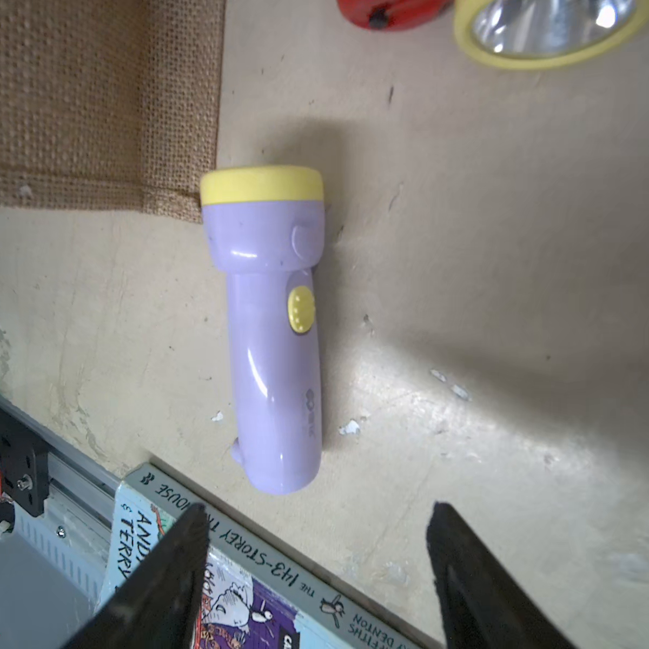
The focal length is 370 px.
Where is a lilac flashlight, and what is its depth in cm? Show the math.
Pixel: (273, 336)
Edges: (260, 166), (277, 494)
Size in pixels = √((277 − 260)² + (494 − 166)²) = 328 px
True size ≈ 11.8 cm
Depth = focal length × true size ÷ size in pixels = 370 × 11.8 ÷ 328 = 13.3 cm
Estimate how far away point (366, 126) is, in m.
0.139
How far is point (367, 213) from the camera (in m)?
0.145
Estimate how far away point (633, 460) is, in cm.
12.0
